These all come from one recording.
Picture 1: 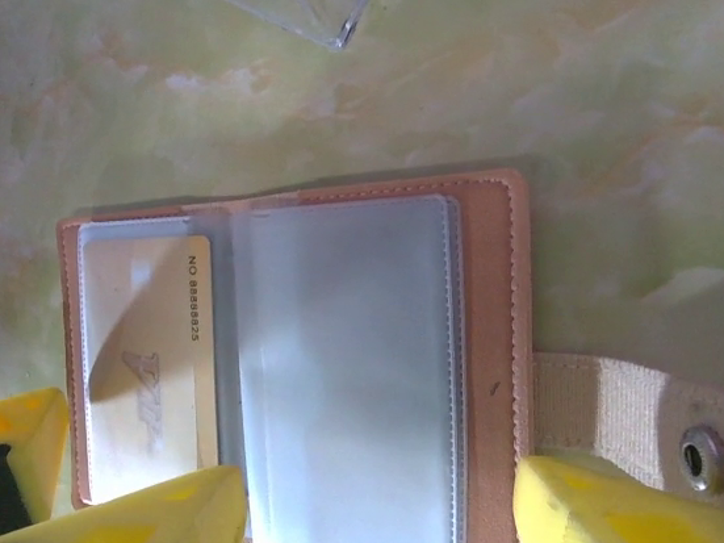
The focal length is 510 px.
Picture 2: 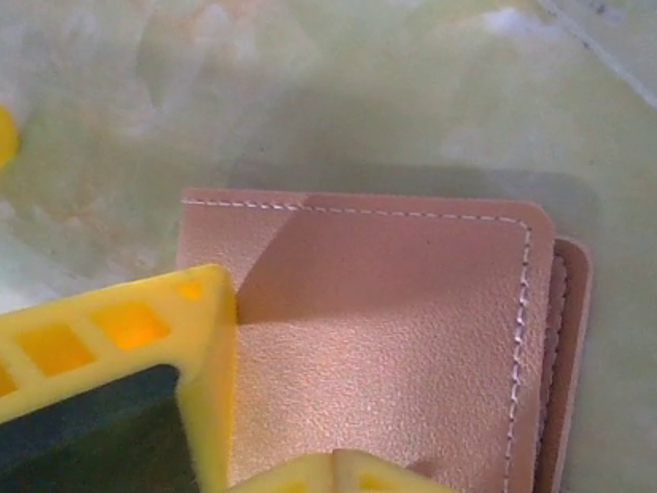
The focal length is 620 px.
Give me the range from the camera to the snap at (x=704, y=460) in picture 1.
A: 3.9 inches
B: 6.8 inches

A

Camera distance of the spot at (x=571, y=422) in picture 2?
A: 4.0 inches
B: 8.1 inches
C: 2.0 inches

A

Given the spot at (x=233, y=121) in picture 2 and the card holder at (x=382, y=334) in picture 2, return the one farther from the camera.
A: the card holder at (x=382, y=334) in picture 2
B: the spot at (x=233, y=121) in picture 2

B

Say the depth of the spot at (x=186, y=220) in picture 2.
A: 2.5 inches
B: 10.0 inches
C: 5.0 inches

C

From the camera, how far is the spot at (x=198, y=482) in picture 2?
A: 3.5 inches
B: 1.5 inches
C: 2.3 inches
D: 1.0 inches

A

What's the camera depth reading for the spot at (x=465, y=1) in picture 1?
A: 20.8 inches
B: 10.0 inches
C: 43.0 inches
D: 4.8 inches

D

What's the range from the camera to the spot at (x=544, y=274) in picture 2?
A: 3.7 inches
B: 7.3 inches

A

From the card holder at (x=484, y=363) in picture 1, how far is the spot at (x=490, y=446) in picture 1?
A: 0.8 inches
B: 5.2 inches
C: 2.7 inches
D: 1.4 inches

A

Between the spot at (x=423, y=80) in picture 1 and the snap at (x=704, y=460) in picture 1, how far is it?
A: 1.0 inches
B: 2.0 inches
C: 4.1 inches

C

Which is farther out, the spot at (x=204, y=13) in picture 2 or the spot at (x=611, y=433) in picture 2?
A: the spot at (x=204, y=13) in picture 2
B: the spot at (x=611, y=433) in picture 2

A

